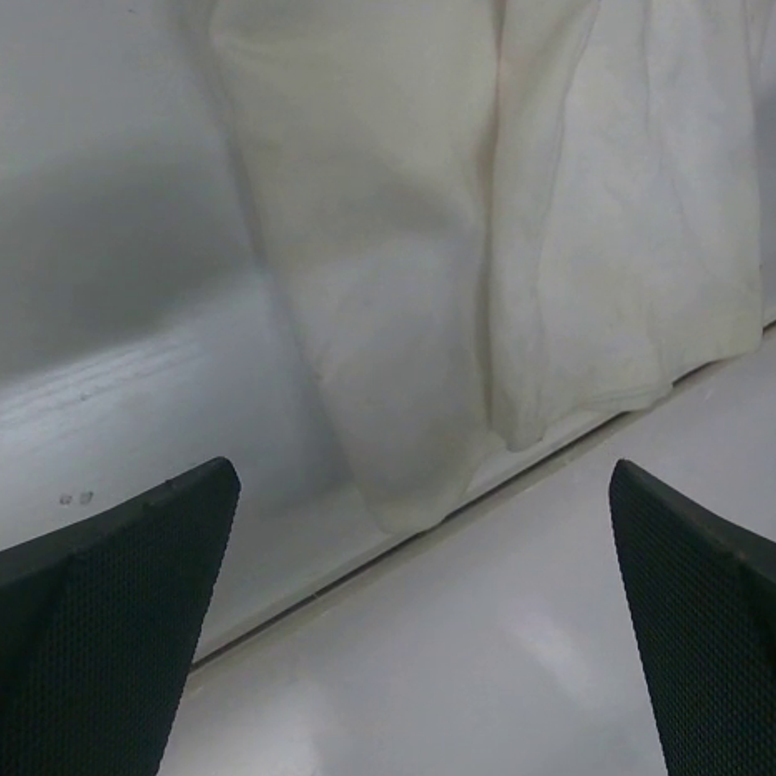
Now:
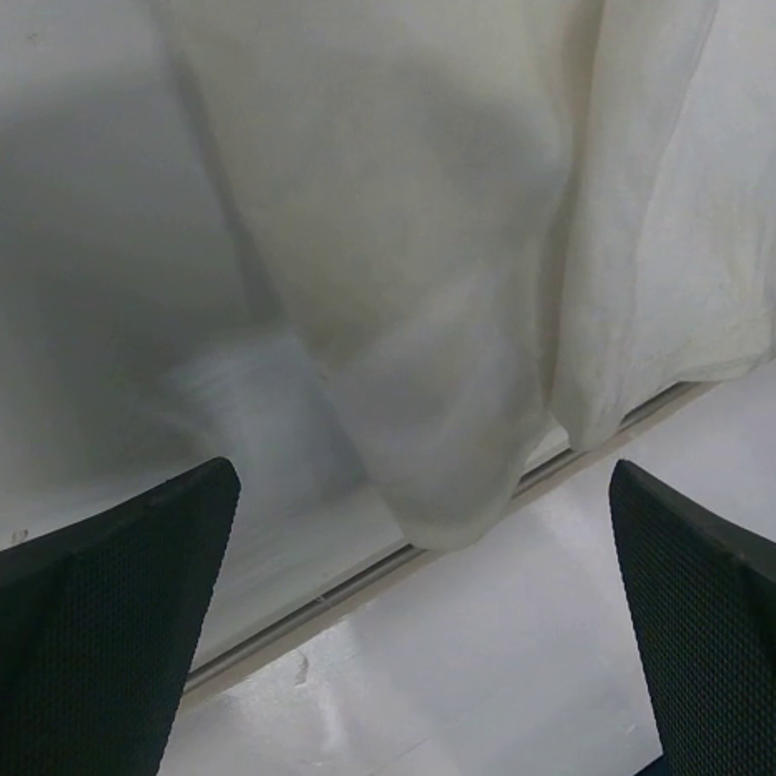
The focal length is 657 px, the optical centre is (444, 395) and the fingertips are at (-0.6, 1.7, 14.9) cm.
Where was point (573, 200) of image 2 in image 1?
[490, 252]
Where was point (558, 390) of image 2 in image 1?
[496, 406]
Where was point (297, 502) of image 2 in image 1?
[291, 496]
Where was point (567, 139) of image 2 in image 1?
[480, 211]
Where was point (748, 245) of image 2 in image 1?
[628, 295]
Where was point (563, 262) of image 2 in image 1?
[489, 300]
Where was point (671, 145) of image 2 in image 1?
[555, 217]
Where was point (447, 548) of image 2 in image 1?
[415, 535]
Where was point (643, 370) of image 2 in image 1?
[558, 388]
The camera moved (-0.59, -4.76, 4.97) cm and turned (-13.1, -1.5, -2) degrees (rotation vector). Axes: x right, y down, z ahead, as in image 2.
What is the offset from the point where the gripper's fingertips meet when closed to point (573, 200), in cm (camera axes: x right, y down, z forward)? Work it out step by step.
Match in image 1: (490, 252)
Lens distortion: small
Corrected for the turn = (490, 252) rotated by (13.1, 1.5, 2) degrees = (520, 85)
Shift in y = 85 − 200 = -115 px
Pixels from centre = 85 − 395 = -310 px
Depth = (focal length × move down − pixels from centre × move ahead) ÷ shift = (657 × (-4.76) − (-310) × 4.97) ÷ (-115) = (-3127.32 − (-1540.7)) ÷ (-115) = -1586.62 ÷ (-115) = 13.8 cm
Right of the camera = (x − centre x) × depth ÷ focal length = (573 − 444) × 13.8 ÷ 657 = 2.7 cm
Down from the camera = (y − centre y) × depth ÷ focal length = (200 − 395) × 13.8 ÷ 657 = -4.1 cm
From the fingertips = (right, down, depth) − fingertips = (2.7, -4.1, 13.8) − (-0.6, 1.7, 14.9) = (3.3, -5.8, -1.1) cm
If I closed now, would that point be between the fingertips? no
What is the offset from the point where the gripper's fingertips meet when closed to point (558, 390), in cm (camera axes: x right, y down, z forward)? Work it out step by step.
Match in image 1: (496, 406)
Lens distortion: small
Corrected for the turn = (496, 406) rotated by (13.1, 1.5, 2) degrees = (517, 256)
Shift in y = 256 − 390 = -134 px
Pixels from centre = 256 − 395 = -139 px
Depth = (focal length × move down − pixels from centre × move ahead) ÷ shift = (657 × (-4.76) − (-139) × 4.97) ÷ (-134) = (-3127.32 − (-690.83)) ÷ (-134) = -2436.49 ÷ (-134) = 18.2 cm
Right of the camera = (x − centre x) × depth ÷ focal length = (558 − 444) × 18.2 ÷ 657 = 3.2 cm
Down from the camera = (y − centre y) × depth ÷ focal length = (390 − 395) × 18.2 ÷ 657 = -0.1 cm
From the fingertips = (right, down, depth) − fingertips = (3.2, -0.1, 18.2) − (-0.6, 1.7, 14.9) = (3.8, -1.8, 3.3) cm
If I closed now, would that point be between the fingertips? no
